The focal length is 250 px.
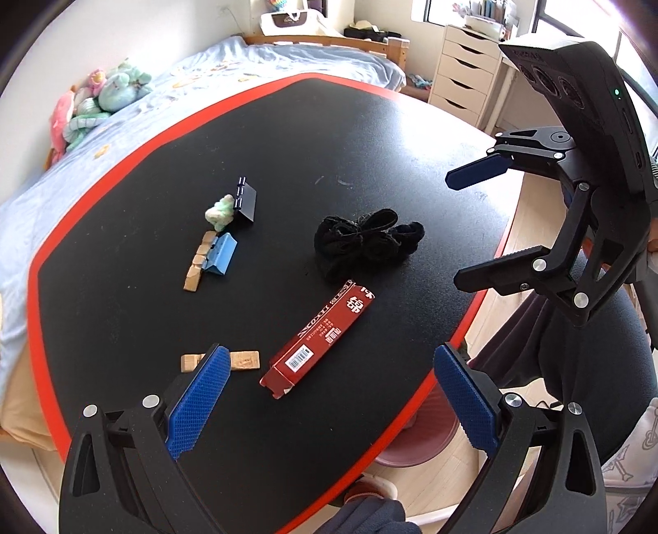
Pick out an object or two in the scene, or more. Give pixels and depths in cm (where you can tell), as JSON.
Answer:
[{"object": "pink bin", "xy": [415, 435], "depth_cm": 44.7}, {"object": "dark trousers", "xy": [596, 348]}, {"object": "bed", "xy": [103, 156]}, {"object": "blue clip", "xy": [222, 255], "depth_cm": 18.5}, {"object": "black clip", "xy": [246, 202], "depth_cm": 20.5}, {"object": "crumpled green wad", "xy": [220, 212], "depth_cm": 19.2}]

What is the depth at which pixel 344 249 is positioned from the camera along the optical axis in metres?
0.17

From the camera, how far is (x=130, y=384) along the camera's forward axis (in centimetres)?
13.8

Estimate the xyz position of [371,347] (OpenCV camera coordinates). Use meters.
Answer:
(0.026, 0.046, 0.163)

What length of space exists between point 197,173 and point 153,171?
0.09 metres

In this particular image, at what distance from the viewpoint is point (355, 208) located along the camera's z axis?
0.723ft

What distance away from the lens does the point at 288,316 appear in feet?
0.56

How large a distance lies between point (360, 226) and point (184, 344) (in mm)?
152

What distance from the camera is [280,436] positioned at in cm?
13.3

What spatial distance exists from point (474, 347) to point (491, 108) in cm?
136.3

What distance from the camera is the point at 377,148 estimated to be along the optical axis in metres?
0.27

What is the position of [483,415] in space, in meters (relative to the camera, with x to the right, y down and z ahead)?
(0.049, 0.044, 0.062)

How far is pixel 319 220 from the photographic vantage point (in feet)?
0.70

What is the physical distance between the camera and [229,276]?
0.19 metres

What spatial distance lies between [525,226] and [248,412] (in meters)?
1.22

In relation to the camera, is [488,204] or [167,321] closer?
[167,321]

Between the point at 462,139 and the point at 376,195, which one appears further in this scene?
the point at 462,139
